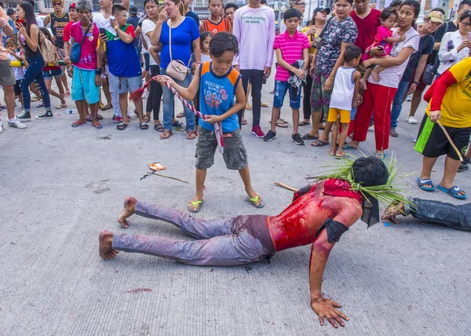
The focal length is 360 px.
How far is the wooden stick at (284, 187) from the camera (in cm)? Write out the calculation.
Edge pixels: (274, 182), (296, 191)
Actual size ≈ 25.6 cm
Size in the image = √((296 - 274)² + (191 - 182)²) = 24 px
Depth = focal length × actual size / size in the image = 360 × 25.6 / 24 = 384.0 cm
